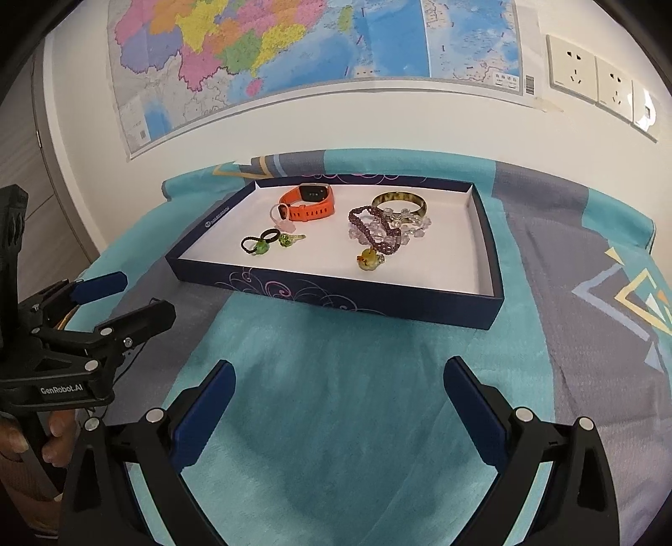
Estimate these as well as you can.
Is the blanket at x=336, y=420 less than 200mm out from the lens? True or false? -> true
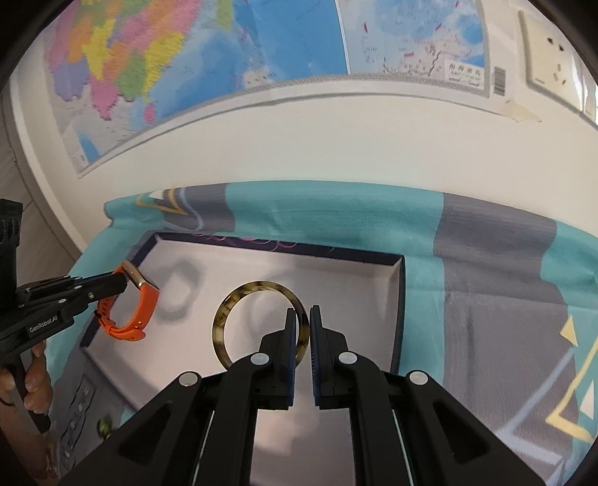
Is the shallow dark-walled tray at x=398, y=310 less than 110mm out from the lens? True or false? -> false
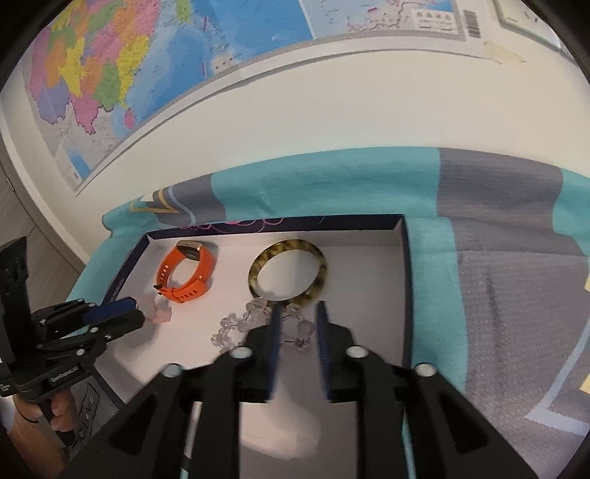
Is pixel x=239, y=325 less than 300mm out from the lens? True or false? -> true
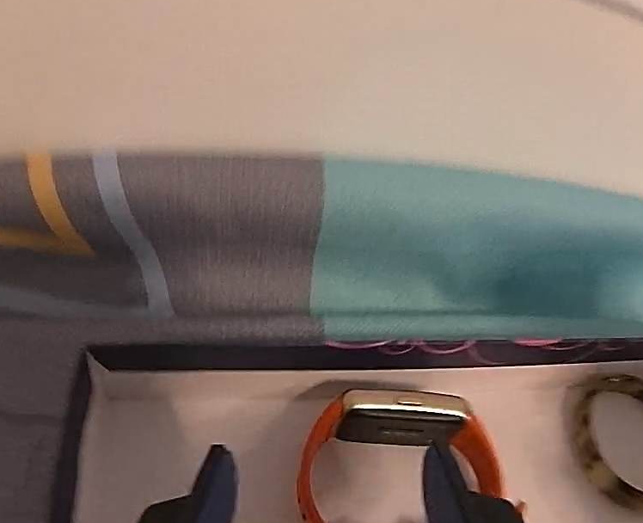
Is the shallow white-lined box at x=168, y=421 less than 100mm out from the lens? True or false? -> false
